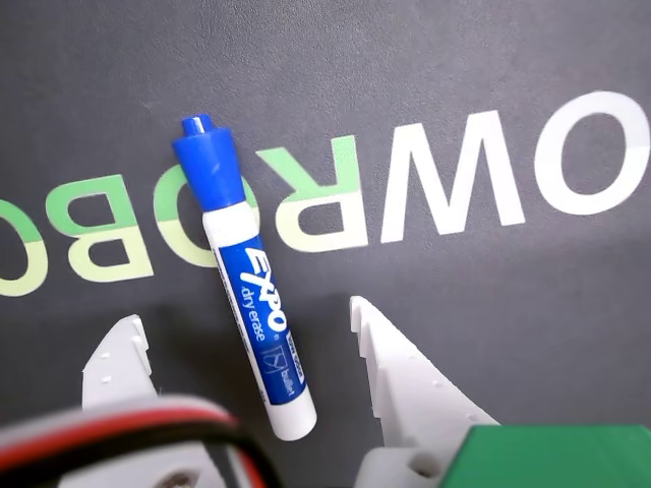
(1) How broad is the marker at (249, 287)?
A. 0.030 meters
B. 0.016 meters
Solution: B.
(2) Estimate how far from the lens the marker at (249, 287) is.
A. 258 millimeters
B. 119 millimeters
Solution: B.
